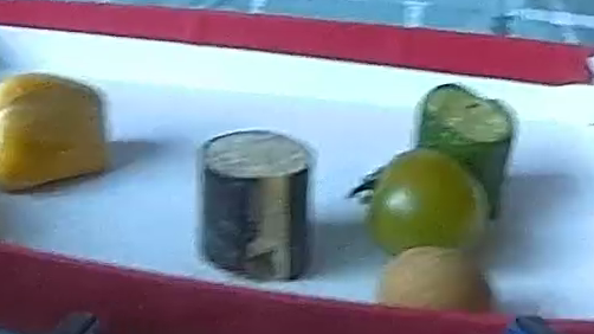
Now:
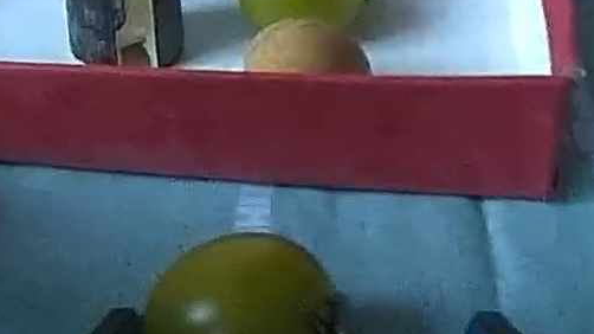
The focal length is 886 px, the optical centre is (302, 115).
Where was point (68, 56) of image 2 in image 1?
[199, 261]
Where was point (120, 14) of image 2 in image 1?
[254, 227]
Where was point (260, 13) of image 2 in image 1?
[390, 238]
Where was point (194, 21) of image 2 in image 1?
[320, 233]
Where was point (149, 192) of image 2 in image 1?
out of view
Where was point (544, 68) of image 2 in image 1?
out of view
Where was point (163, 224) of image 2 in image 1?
out of view
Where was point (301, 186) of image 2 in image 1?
out of view
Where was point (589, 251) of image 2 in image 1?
out of view
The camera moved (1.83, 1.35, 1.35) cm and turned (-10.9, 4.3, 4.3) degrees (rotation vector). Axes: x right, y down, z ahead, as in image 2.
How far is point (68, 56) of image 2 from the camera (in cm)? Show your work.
Match in image 1: (199, 261)
Lens distortion: too large to triangulate
Depth by eye ≈ 25.7 cm
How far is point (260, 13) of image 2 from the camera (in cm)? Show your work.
Match in image 1: (390, 238)
Lens distortion: small
Corrected for the turn = (390, 238) rotated by (10.9, -4.3, -4.3) degrees = (325, 64)
Parallax in x = 325 − 260 = 65 px
Pixels from centre = 325 − 302 = 23 px
Depth = (focal length × move right − pixels from centre × move ahead) ÷ parallax = (886 × 1.83 − 23 × 1.35) ÷ 65 = (1621.38 − 31.05) ÷ 65 = 1590.33 ÷ 65 = 24.5 cm
